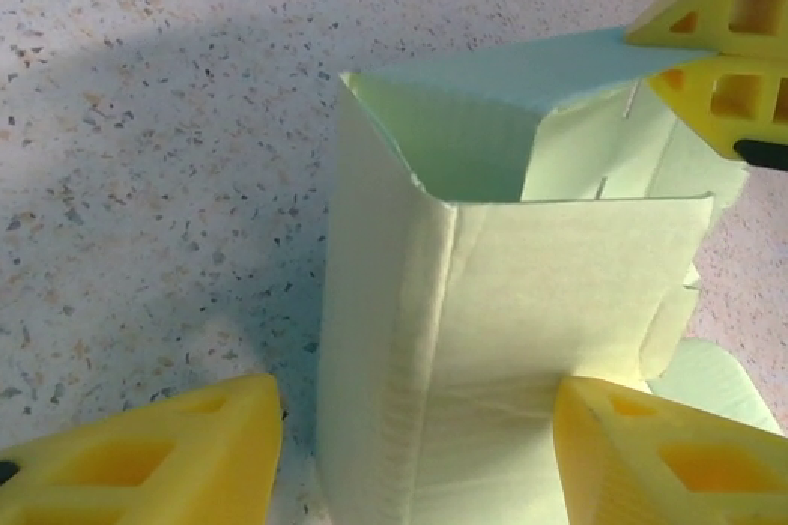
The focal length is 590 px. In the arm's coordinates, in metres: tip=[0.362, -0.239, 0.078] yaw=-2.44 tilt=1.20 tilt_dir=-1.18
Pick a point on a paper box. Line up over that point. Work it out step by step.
Paper box: at (516, 298)
Spot straight below the gripper: (416, 406)
Offset right in the image ~ -0.001 m
Offset up in the image ~ 0.009 m
Image right, in the arm's axes = (cos(yaw), sin(yaw)) = (cos(-2.44), sin(-2.44)) = (-0.764, -0.645)
Image up, in the arm's axes = (-sin(yaw), cos(yaw)) = (0.645, -0.764)
Move = offset right * image right + offset up * image up = -0.001 * (-0.764, -0.645) + 0.009 * (0.645, -0.764) = (0.007, -0.006) m
Target = tip + move = (0.362, -0.239) + (0.007, -0.006) = (0.369, -0.245) m
Length of the move = sqrt(0.007**2 + (-0.006)**2) = 0.009 m
Lined up before the move (within 0.02 m)? 0.009 < 0.02, so yes
